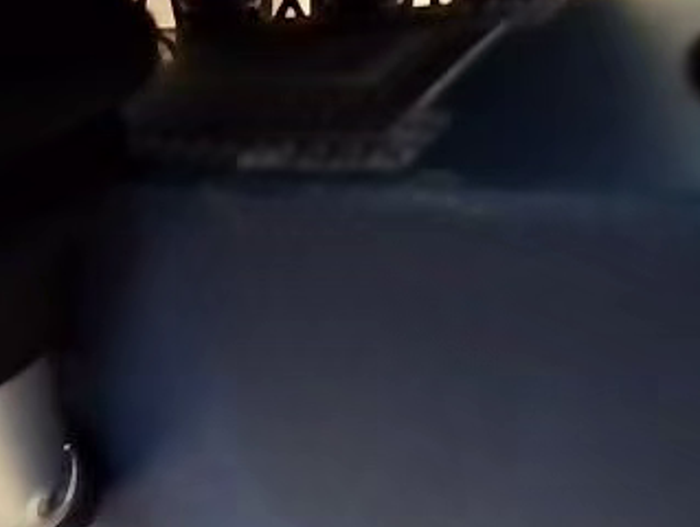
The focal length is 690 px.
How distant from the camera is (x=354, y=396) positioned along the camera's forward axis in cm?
6.2

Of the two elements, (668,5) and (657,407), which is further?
(668,5)

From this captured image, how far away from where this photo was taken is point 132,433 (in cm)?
8.1

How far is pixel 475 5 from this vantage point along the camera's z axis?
8.8cm

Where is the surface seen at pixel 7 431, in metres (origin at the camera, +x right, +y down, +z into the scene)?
(-0.040, 0.019, 0.074)

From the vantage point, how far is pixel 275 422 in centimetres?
6.8

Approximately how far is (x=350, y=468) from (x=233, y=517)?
22 mm

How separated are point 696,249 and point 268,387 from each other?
3.6 cm

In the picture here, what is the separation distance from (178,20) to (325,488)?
0.220 ft

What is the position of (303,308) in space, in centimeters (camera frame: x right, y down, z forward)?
(-0.4, 0.4, 6.0)

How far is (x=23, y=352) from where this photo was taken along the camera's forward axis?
0.229 ft

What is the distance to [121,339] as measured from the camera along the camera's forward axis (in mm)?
74

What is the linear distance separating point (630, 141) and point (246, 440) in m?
0.043

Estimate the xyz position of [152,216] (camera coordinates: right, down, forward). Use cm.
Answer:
(-1.8, -0.5, 6.3)

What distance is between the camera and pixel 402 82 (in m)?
0.069

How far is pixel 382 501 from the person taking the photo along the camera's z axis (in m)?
0.066

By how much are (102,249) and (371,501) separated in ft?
0.122

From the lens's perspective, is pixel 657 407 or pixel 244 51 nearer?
pixel 657 407

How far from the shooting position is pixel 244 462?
0.074 meters

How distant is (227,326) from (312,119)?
0.020 meters

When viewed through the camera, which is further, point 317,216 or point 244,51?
point 244,51
